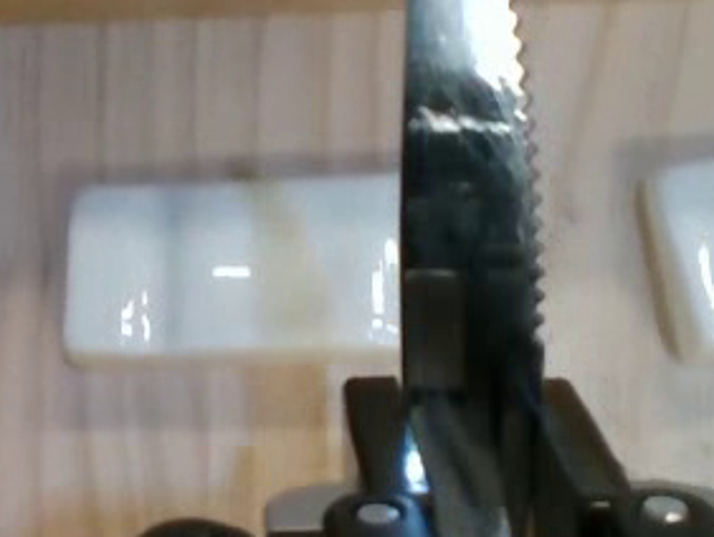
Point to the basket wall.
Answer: This photo doesn't show any basket wall.
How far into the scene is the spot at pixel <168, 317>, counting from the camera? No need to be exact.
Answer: 35 cm
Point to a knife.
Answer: <469, 127>
